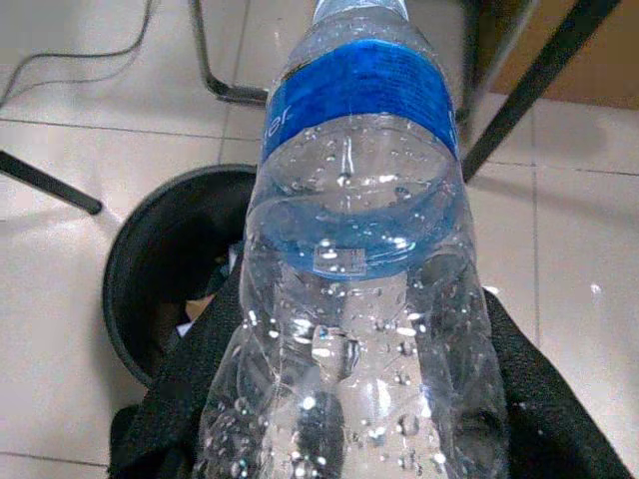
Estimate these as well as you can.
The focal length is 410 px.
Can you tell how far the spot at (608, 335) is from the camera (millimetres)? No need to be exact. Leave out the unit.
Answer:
652
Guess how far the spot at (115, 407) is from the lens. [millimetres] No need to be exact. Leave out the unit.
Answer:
644
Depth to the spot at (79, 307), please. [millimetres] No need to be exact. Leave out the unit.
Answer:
682
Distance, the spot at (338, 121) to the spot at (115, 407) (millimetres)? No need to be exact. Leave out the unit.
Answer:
717
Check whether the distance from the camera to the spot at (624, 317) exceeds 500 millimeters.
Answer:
Yes
